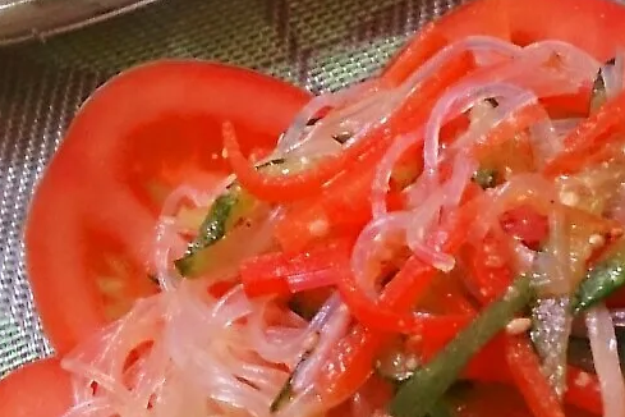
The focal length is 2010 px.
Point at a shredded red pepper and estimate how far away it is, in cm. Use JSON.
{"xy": [352, 149], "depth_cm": 32.3}
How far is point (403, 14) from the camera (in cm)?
39.4
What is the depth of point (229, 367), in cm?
31.9
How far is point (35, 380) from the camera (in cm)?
34.5
